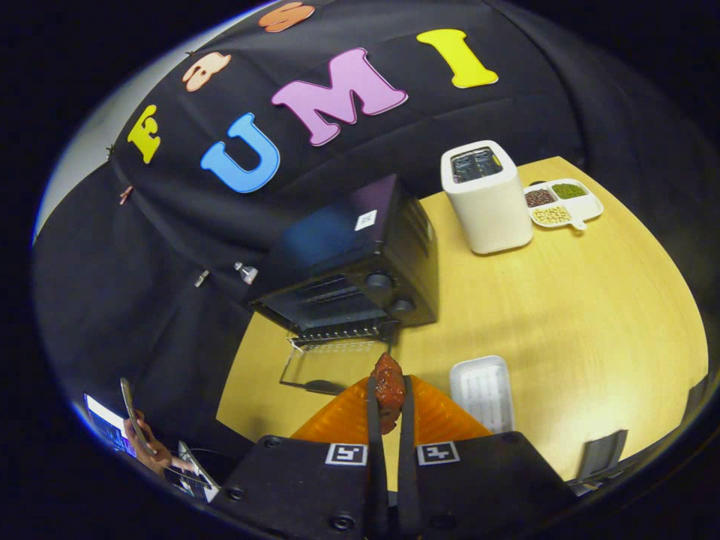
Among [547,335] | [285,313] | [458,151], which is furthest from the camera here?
[285,313]

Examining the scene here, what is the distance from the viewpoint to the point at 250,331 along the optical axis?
842mm

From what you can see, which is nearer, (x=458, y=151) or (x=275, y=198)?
(x=458, y=151)

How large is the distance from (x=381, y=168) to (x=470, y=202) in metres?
0.493

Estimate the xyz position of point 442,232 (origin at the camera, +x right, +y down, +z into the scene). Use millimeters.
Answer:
(191, -102, 550)

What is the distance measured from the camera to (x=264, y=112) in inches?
24.61

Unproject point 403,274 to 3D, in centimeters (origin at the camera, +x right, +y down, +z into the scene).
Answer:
(5.5, 0.6, 30.5)

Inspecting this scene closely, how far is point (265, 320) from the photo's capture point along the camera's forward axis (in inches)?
31.90

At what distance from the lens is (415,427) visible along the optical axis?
0.243ft

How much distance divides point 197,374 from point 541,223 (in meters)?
1.640

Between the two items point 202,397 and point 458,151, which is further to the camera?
point 202,397

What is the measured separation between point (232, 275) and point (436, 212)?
105.8 cm

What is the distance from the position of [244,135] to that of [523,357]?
105.2 cm

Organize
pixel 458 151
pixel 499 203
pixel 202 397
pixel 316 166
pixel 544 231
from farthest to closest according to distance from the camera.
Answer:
pixel 202 397
pixel 316 166
pixel 458 151
pixel 544 231
pixel 499 203

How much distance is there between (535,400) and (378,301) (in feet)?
0.900

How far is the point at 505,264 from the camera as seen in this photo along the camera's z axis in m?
0.381

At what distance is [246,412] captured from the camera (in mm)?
535

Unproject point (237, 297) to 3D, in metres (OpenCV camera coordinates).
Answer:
(-0.688, 0.165, 1.245)

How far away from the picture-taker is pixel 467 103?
1.681 ft

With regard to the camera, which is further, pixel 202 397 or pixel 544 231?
pixel 202 397

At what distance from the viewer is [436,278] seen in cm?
42.3

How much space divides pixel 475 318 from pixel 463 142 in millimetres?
618

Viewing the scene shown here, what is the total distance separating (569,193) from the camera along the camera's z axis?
0.360m
